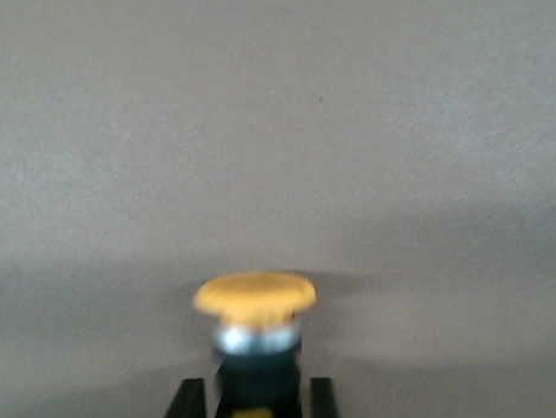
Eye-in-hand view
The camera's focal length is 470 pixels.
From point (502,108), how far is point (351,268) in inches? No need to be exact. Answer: 3 in
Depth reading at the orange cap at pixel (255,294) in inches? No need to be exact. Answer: 6 in
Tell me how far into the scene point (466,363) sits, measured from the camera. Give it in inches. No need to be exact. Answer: 7 in
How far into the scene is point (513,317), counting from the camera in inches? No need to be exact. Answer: 7 in
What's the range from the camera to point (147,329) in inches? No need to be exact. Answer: 7 in
